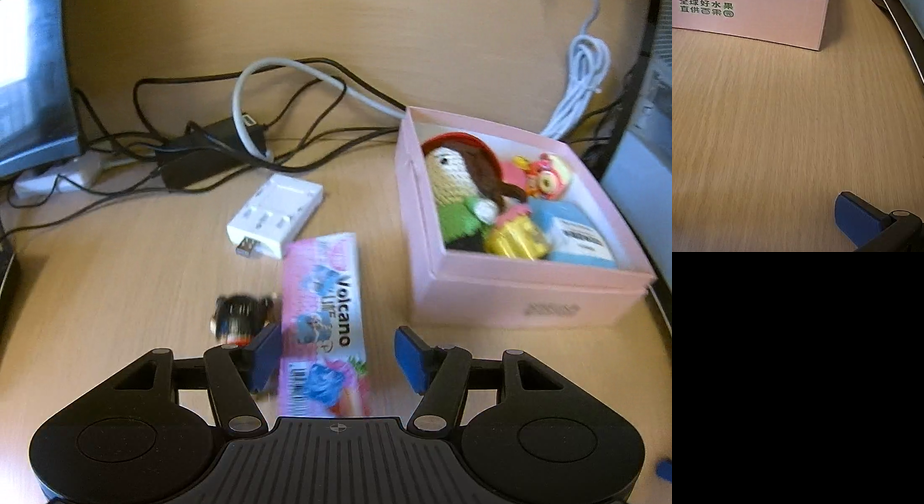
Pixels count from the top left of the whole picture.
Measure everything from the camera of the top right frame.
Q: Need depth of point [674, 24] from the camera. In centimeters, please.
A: 25.7 centimeters
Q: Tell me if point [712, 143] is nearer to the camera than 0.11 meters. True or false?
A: false
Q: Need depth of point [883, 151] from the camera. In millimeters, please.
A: 207 millimeters
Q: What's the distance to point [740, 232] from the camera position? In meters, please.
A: 0.152 meters
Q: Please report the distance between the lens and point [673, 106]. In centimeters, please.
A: 20.4 centimeters
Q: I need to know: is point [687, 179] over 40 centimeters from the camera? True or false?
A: false
